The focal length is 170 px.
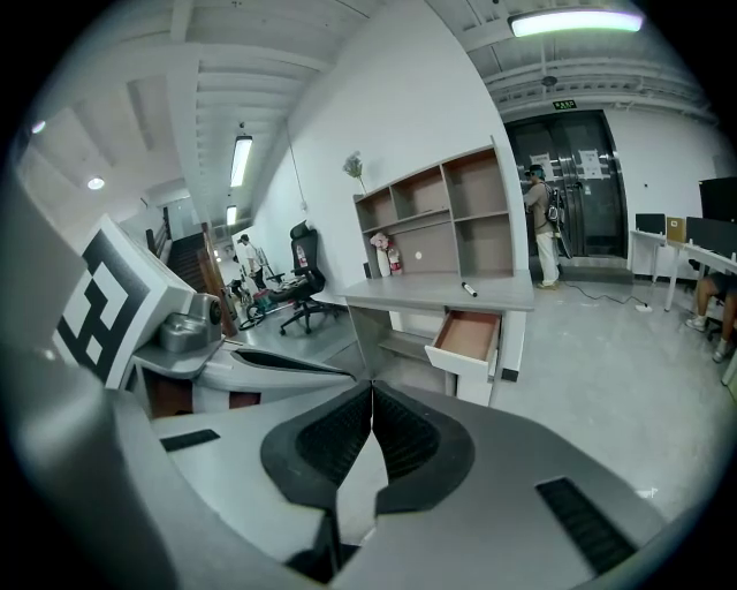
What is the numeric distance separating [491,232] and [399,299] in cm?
57.2

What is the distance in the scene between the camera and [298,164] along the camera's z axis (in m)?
1.65

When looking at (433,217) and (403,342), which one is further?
(403,342)

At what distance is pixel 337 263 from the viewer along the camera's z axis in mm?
1751

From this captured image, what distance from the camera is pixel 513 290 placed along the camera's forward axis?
0.50 meters

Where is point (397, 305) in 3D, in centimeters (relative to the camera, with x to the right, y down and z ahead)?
(11.7, 4.1, 77.0)

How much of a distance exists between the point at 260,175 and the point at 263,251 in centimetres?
175.0

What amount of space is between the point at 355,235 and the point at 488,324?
1215 millimetres

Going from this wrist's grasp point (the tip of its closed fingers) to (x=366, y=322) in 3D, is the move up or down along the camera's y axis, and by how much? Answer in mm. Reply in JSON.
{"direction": "down", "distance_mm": 118}

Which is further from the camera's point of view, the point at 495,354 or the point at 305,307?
the point at 305,307

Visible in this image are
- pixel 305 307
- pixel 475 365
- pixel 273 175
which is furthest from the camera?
pixel 273 175

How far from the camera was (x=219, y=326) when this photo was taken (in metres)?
0.11

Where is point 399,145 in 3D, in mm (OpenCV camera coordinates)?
(167, -928, 863)

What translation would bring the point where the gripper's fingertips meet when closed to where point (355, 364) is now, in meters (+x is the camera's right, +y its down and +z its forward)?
(-0.126, 0.493, 1.233)

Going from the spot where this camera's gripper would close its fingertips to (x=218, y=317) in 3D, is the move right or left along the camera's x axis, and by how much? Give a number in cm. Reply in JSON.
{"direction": "left", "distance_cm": 11.1}

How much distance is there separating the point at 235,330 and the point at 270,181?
245.9 centimetres

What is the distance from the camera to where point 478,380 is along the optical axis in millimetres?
449

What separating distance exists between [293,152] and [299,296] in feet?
5.79

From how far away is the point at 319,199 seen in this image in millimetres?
1606

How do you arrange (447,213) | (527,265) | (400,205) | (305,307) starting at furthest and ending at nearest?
(305,307), (400,205), (447,213), (527,265)

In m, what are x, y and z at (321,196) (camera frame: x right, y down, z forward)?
(-0.499, -1.004, 1.560)

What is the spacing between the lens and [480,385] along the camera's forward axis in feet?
2.07

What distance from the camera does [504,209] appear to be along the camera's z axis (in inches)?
25.04

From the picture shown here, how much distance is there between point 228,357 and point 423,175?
1.02 metres

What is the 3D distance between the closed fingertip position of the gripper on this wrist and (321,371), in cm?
3.2

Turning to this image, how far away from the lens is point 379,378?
1.25 meters

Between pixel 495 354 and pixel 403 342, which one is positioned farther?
pixel 403 342
